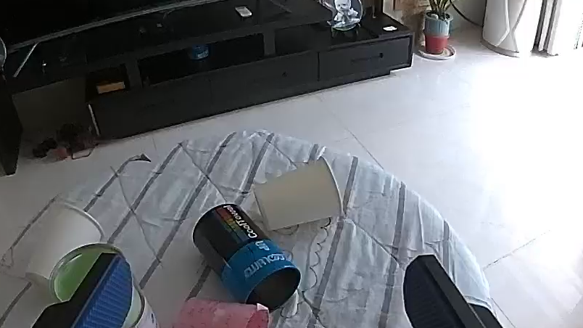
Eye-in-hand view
1. Set the gripper width for the white paper cup located at (303,194): how wide is it (metres)? Just the number.
0.059
2. From end to end, how long is the white paper cup located at (303,194) (metres)? Just the number.
0.088
3. nearer the camera? the black TV stand located at (138,73) or the white paper cup located at (303,194)
white paper cup
